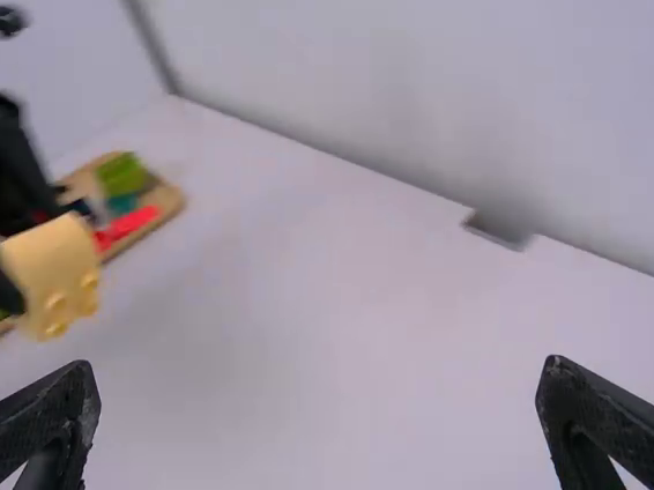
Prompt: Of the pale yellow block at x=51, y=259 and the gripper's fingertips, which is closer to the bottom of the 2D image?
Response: The gripper's fingertips

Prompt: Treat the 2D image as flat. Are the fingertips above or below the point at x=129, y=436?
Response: Above

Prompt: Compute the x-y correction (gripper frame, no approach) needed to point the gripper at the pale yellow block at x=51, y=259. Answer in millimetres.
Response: 111 millimetres left / 24 millimetres down

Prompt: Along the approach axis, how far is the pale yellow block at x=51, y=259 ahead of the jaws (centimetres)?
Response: Roughly 9.0 centimetres

